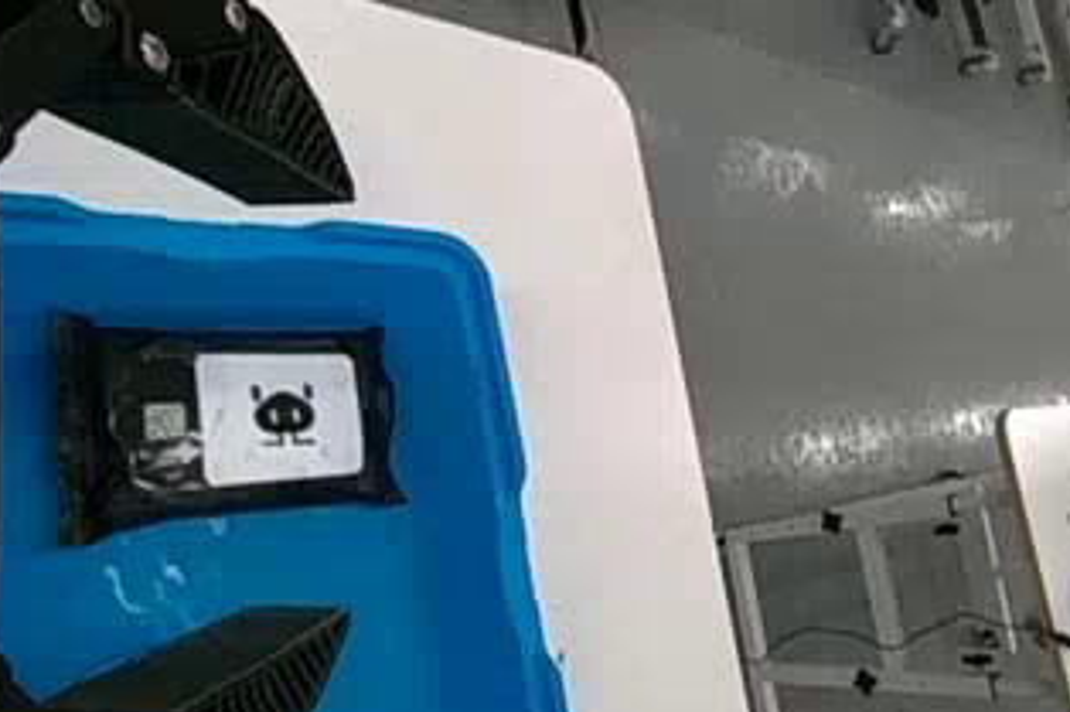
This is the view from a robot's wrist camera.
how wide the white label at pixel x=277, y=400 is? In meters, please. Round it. ~0.07 m
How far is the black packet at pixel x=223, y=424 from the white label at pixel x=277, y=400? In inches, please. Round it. ~1 in
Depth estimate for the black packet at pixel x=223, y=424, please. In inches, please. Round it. ~12 in
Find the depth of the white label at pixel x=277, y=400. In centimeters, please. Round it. ~33 cm
